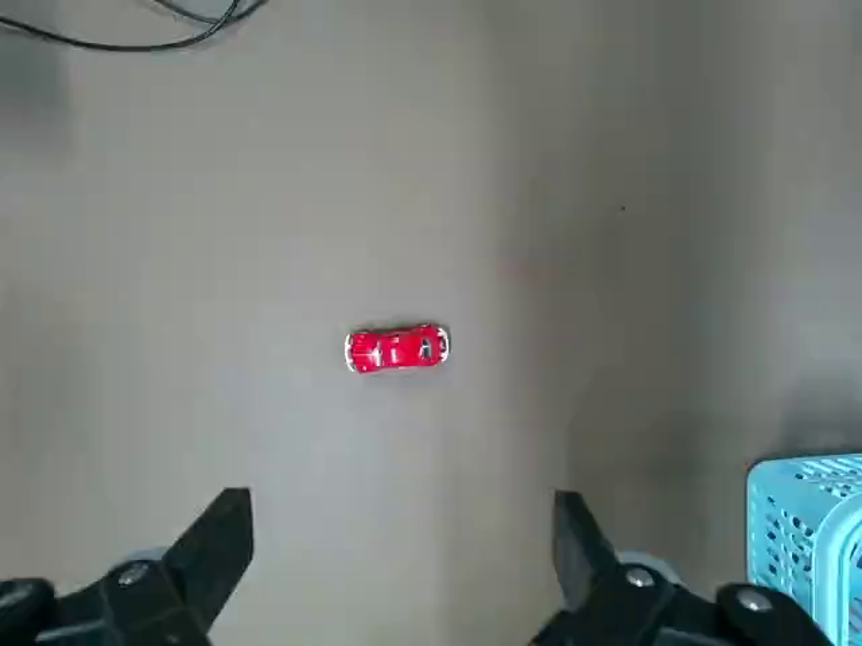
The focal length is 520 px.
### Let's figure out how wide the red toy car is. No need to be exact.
4 cm

